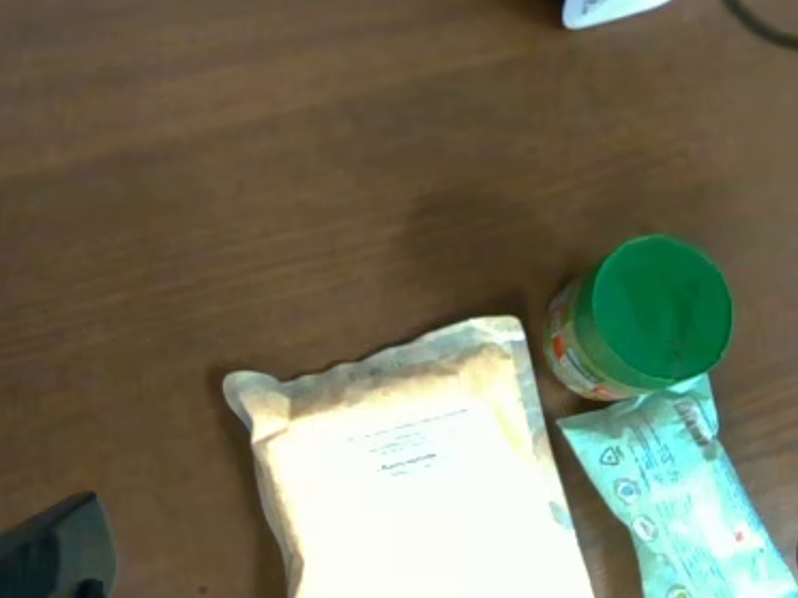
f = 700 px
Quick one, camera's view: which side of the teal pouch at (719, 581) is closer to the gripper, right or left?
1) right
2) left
2
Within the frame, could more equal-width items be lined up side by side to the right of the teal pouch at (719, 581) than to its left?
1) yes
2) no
2
